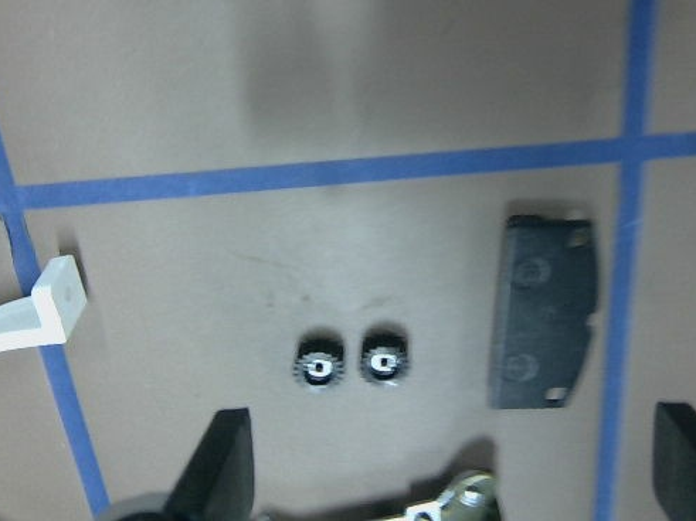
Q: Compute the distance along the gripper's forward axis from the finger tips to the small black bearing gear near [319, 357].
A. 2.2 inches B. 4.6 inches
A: B
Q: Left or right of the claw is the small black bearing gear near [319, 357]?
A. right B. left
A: B
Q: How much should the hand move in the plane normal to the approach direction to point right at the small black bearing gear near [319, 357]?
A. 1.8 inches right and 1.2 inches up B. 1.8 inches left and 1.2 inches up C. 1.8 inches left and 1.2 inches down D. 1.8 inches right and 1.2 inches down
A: C
